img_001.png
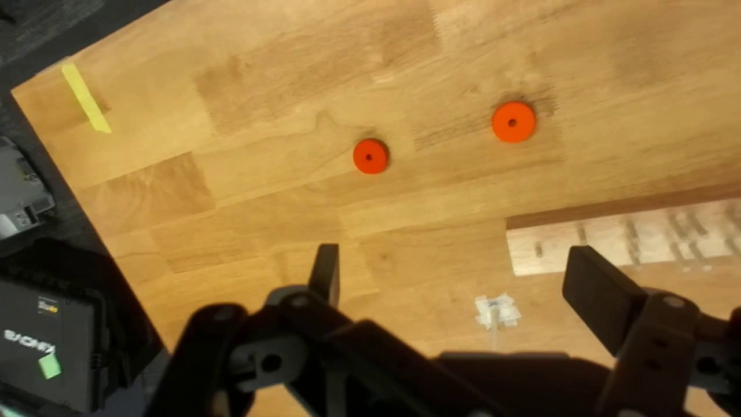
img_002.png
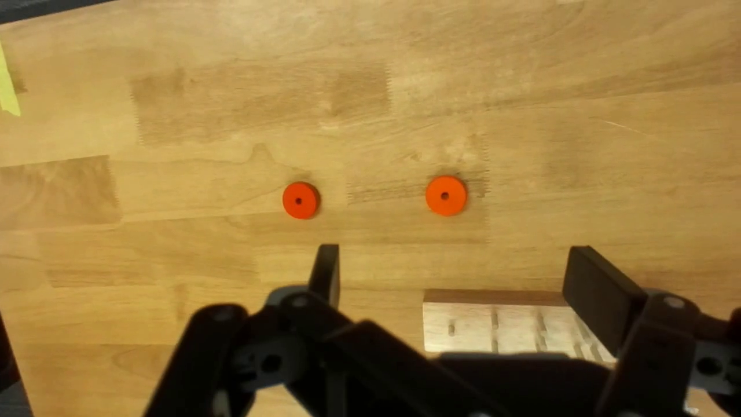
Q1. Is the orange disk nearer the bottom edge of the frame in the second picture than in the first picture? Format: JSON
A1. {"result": "yes"}

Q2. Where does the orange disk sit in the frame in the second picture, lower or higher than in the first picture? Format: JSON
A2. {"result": "lower"}

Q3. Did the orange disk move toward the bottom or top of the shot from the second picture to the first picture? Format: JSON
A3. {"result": "top"}

